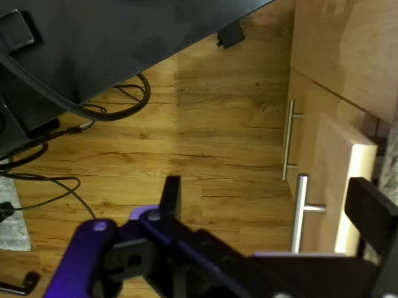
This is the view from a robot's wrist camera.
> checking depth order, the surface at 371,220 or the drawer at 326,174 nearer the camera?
the surface at 371,220
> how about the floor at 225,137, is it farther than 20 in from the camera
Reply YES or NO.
YES
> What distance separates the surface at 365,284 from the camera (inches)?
3.3 in
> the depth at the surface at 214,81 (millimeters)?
1013 mm
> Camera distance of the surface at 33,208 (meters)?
1.294 m
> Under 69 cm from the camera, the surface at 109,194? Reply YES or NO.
NO
